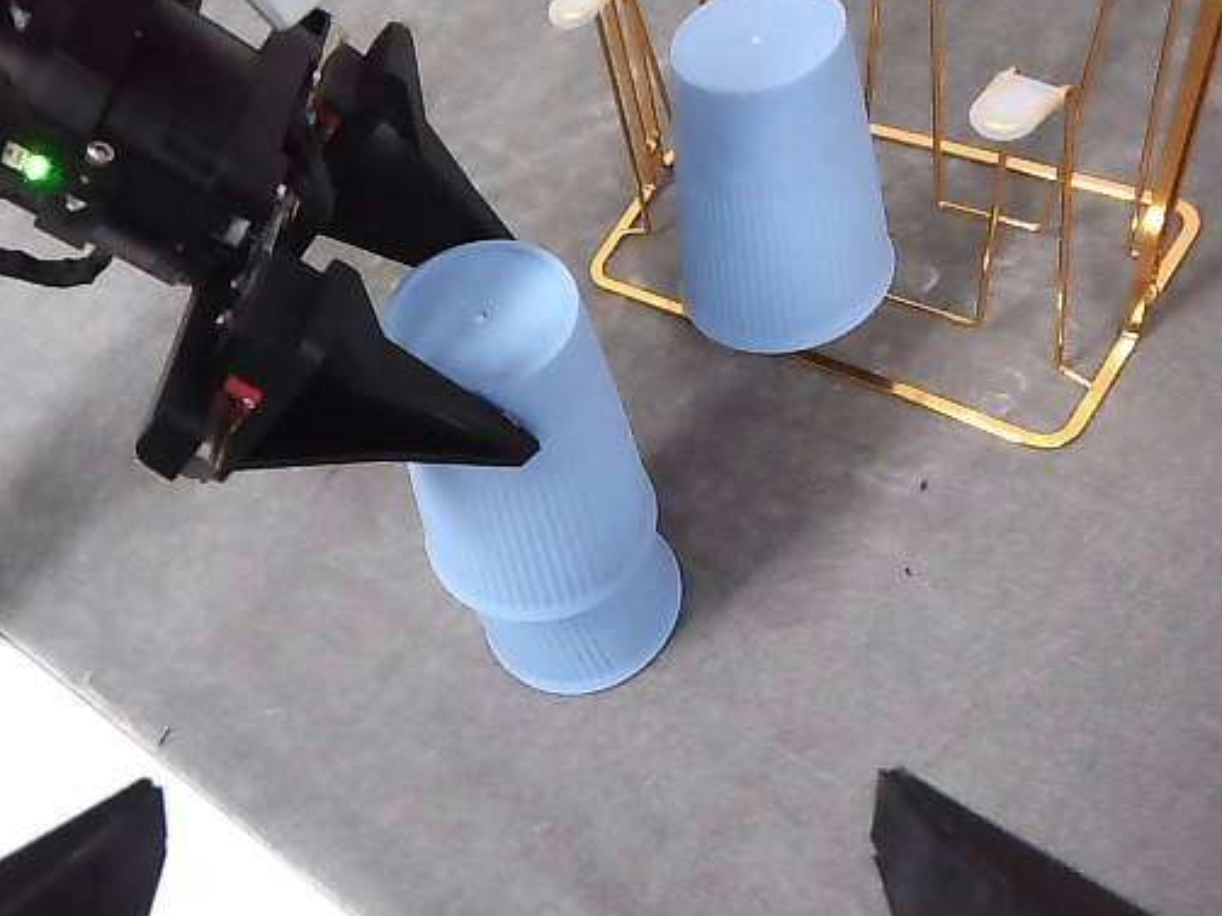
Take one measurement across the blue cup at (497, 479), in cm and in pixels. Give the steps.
Physical size ~ 7.1 cm
Edge pixels: (418, 508), (631, 431)
Size in the image = sqrt((631 - 418)**2 + (508 - 431)**2) = 226 px
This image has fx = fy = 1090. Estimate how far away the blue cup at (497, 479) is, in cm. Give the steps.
Distance from the camera = focal length * physical size / size in the image = 1090 * 7.1 / 226 = 34.2 cm
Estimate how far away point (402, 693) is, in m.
0.45
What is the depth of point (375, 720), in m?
0.45
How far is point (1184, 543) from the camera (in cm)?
38.3
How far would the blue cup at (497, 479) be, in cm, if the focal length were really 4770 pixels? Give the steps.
Distance from the camera = focal length * physical size / size in the image = 4770 * 7.1 / 226 = 149.9 cm
